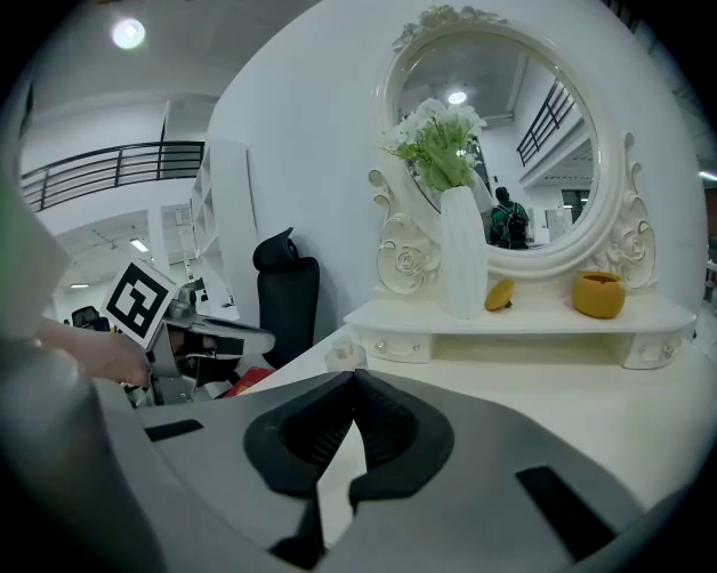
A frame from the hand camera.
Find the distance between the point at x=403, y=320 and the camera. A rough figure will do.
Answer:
~31 cm.
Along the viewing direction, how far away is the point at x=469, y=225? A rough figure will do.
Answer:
~22 cm.
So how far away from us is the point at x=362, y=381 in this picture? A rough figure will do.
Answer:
~9 cm.
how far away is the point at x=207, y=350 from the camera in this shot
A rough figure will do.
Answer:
~13 cm.
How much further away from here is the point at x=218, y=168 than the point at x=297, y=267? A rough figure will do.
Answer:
~11 cm.
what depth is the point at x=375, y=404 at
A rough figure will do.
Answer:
~8 cm.
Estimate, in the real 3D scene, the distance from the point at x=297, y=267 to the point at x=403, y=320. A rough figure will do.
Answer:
~49 cm.
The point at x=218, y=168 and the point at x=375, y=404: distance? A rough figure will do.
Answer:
~137 cm.
